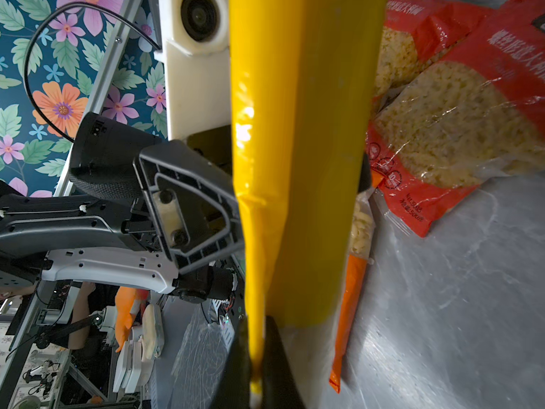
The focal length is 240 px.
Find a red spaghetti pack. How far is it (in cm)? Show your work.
Pixel: (481, 120)
Endpoints: (451, 49), (518, 174)
Size in pixels = √((518 − 451)² + (174 − 49)²) = 142 px
True size ≈ 14.3 cm
Depth = focal length × true size ÷ size in pixels = 240 × 14.3 ÷ 142 = 24.2 cm
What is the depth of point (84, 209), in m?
0.27
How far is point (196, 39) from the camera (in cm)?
13.0
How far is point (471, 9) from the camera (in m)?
0.29
